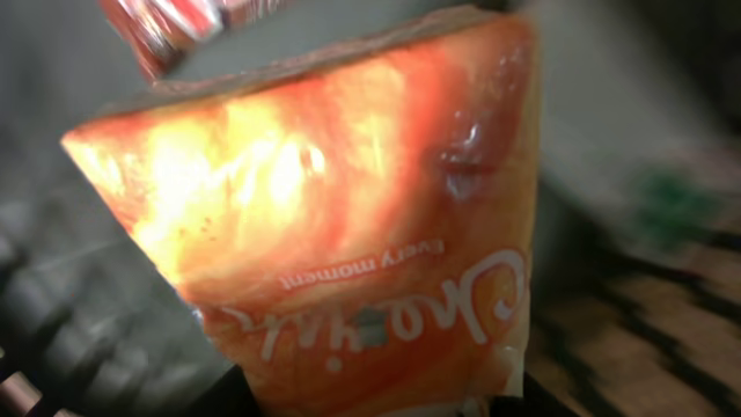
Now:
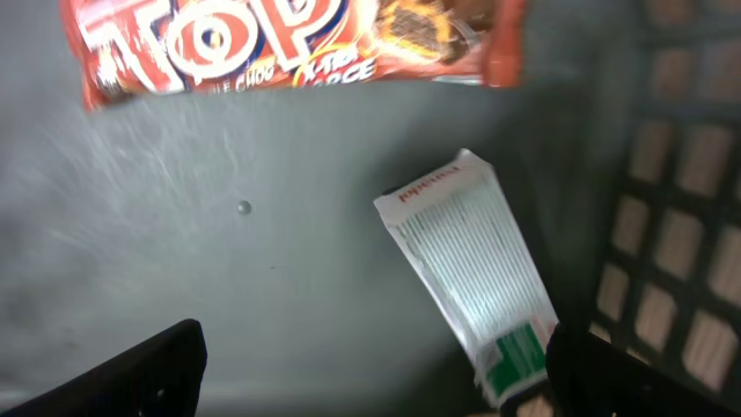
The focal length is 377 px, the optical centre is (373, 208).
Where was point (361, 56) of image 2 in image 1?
out of view
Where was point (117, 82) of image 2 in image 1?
[165, 41]
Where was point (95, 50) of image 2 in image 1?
[136, 15]
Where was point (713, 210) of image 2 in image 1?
out of view
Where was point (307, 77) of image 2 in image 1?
out of view
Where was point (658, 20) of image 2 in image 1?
out of view
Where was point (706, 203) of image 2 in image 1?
out of view
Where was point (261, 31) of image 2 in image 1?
out of view
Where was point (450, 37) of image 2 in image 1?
out of view
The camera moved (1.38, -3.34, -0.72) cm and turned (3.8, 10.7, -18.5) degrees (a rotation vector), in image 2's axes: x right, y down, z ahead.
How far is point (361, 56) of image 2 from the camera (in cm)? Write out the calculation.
Match in image 1: out of view, so can't triangulate
Depth by eye: about 14.4 cm
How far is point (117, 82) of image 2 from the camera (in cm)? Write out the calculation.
Match in image 1: (165, 41)
Lens distortion: small
Corrected for the turn = (165, 41) rotated by (-3.8, -10.7, 18.5) degrees = (141, -20)
Parallax in y = -20 - 82 = -102 px
Pixels from centre = -20 - 208 = -228 px
Depth = (focal length * move down - pixels from centre * move ahead) / parallax = (377 * (-3.34) - (-228) * (-0.72)) / (-102) = (-1259.18 - 164.16) / (-102) = -1423.34 / (-102) = 14.0 cm
